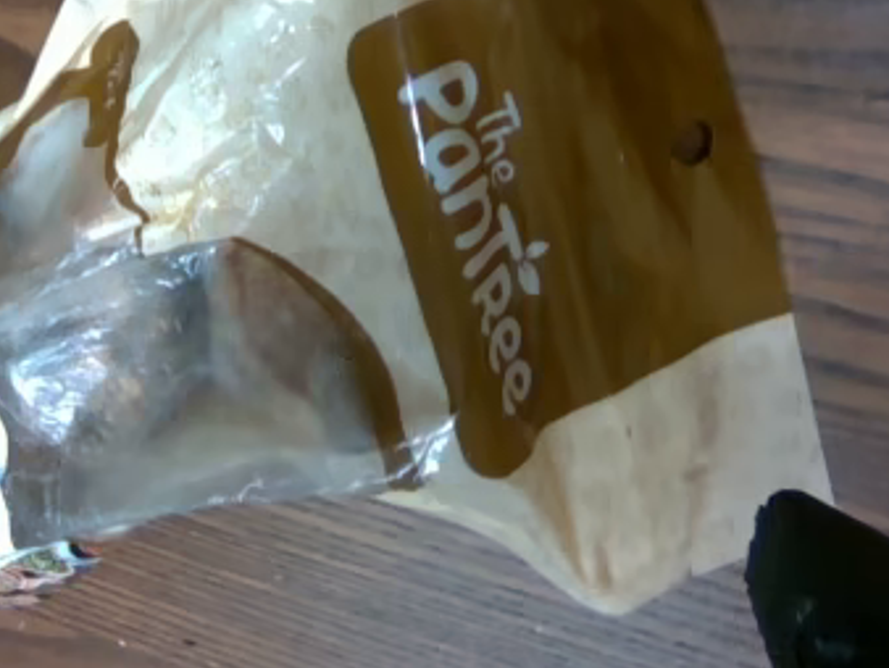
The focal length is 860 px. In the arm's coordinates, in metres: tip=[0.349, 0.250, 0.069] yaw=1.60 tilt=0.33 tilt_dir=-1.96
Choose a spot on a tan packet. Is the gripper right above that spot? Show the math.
Tan packet: pixel (427, 106)
Spot straight below the gripper: (417, 389)
Error right in the picture: about -0.001 m
Error up in the picture: about 0.041 m
Picture right, in the arm's axes = (cos(yaw), sin(yaw)) = (cos(1.60), sin(1.60)) = (-0.029, 1.000)
Picture up, in the arm's axes = (-sin(yaw), cos(yaw)) = (-1.000, -0.029)
Move = error right * picture right + error up * picture up = -0.001 * (-0.029, 1.000) + 0.041 * (-1.000, -0.029) = (-0.041, -0.002) m
Target = tip + move = (0.349, 0.250) + (-0.041, -0.002) = (0.308, 0.248) m
Distance to move = sqrt((-0.041)^2 + (-0.002)^2) = 0.041 m
Lined up (within 0.02 m)? 0.041 >= 0.02, so no
